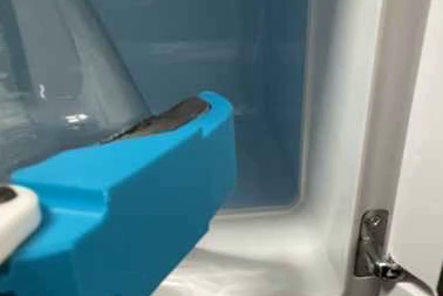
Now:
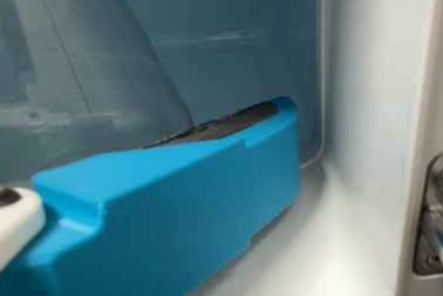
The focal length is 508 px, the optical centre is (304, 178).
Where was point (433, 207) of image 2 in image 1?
[364, 238]
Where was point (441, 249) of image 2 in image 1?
[368, 261]
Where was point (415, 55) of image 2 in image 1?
[356, 161]
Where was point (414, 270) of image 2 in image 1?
[354, 273]
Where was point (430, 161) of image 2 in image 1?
[364, 212]
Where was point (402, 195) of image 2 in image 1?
[349, 231]
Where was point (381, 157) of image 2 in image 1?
[338, 210]
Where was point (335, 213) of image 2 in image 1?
[310, 243]
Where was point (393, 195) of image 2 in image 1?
[344, 231]
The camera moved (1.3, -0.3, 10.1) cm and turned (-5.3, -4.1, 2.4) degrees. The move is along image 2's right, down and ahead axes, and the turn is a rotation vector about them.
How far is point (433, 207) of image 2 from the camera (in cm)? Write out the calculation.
In image 1: (364, 238)
Lens distortion: small
Without the rotation = (364, 238) rotated by (5.3, 4.1, -2.4) degrees = (402, 188)
Shift in x = 402 - 433 = -31 px
Pixels from centre = 402 - 304 = 98 px
Depth = (focal length * move right - pixels from centre * move ahead) / shift = (508 * 1.3 - 98 * 10.1) / (-31) = (660.4 - 989.8) / (-31) = -329.4 / (-31) = 10.6 cm
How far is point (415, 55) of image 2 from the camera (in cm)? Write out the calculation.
In image 1: (356, 161)
Lens distortion: small
Without the rotation = (356, 161) rotated by (5.3, 4.1, -2.4) degrees = (392, 110)
Shift in y = 110 - 55 = 55 px
Pixels from centre = 110 - 178 = -68 px
Depth = (focal length * move down - pixels from centre * move ahead) / shift = (508 * (-0.3) - (-68) * 10.1) / 55 = (-152.4 - (-686.8)) / 55 = 534.4 / 55 = 9.7 cm
